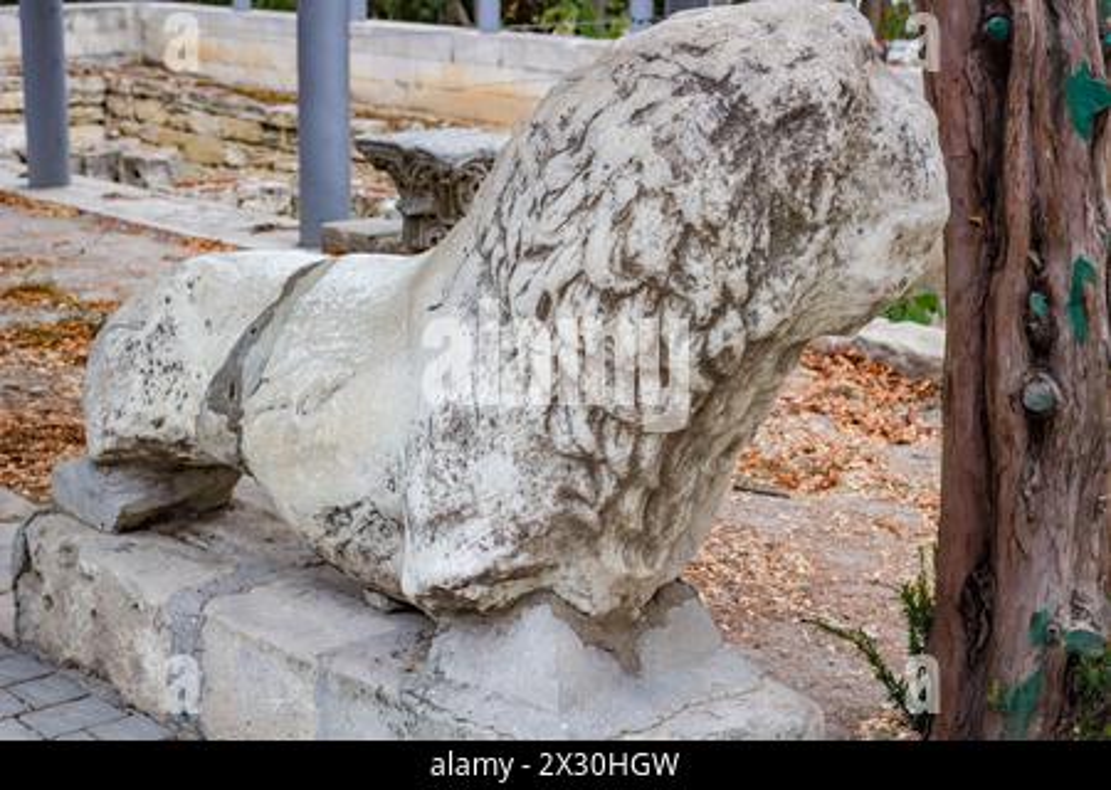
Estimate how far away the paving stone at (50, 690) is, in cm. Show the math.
Endpoints: (4, 690), (85, 693)
Actual span: about 17.3 cm
Span in the image = sqrt((85 - 4)^2 + (693 - 690)^2) = 81 px
Focal length: about 1650 px
Distance = focal length * actual span / span in the image = 1650 * 17.3 / 81 = 352.4 cm
